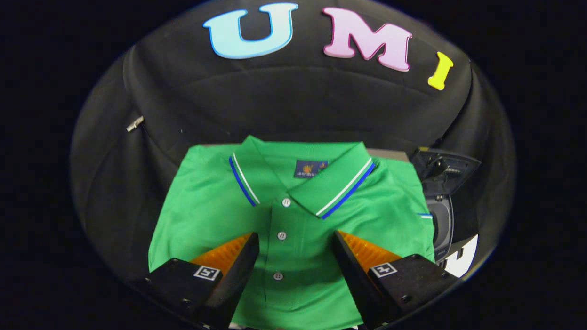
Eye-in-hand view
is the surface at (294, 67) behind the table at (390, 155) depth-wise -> Yes.
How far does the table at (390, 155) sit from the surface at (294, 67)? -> My estimate is 456 mm.
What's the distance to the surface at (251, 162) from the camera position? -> It's 196 mm away.
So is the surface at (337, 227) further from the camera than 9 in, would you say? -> No.
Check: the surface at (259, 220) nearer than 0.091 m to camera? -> No.
